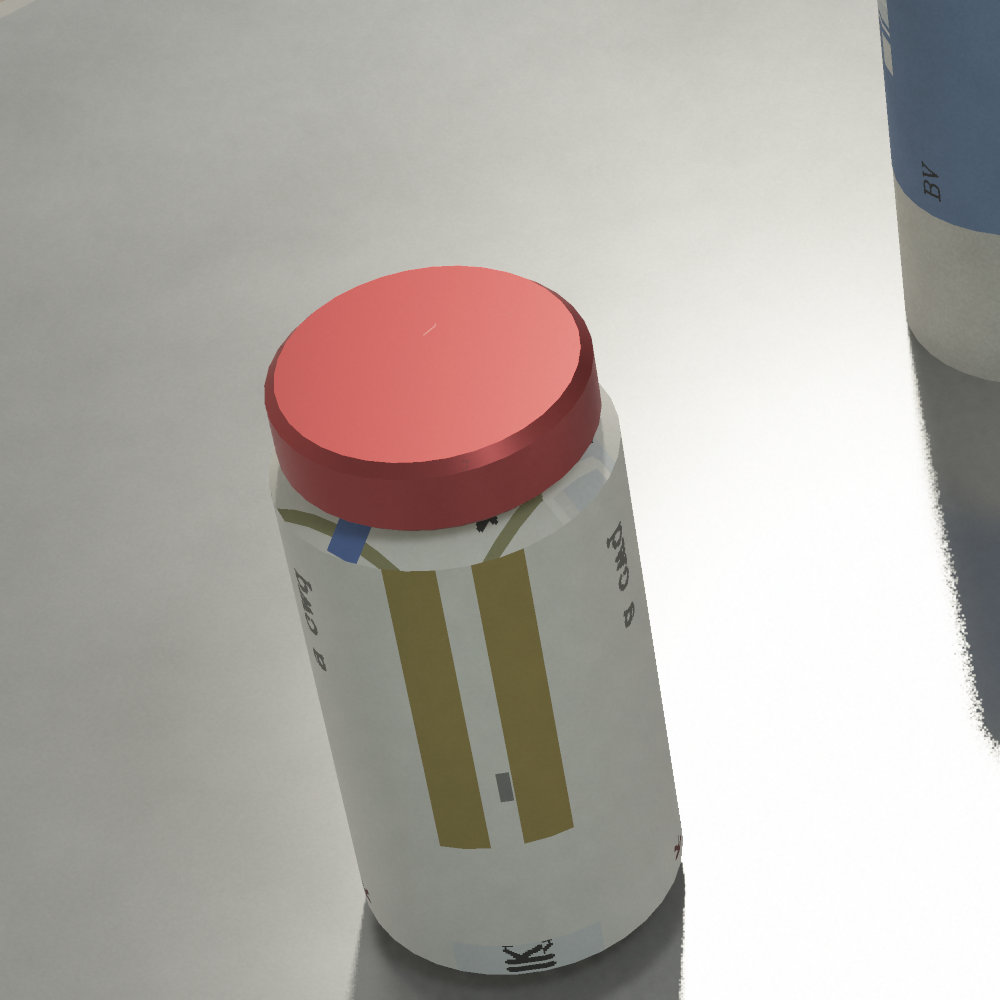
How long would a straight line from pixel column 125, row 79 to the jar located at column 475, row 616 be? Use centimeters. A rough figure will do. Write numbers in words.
Thirty-four centimetres.
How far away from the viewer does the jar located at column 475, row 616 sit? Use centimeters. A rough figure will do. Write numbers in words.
Sixty-five centimetres.
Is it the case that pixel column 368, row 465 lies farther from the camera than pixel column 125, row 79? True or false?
False.
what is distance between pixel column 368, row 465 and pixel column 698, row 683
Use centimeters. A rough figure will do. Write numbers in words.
Fifteen centimetres.
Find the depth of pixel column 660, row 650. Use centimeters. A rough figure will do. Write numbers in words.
Seventy-seven centimetres.
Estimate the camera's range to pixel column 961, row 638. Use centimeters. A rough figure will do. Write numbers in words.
Seventy-six centimetres.
